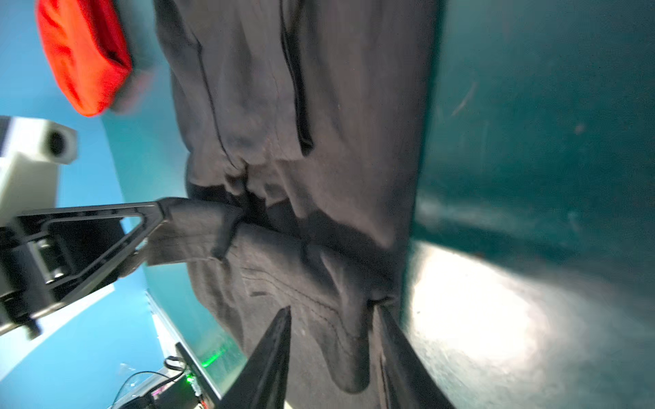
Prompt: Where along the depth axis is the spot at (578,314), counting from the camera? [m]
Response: Approximately 0.081 m.

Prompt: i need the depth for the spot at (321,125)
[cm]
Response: Roughly 12.0 cm.

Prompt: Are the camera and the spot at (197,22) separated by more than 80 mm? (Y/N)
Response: Y

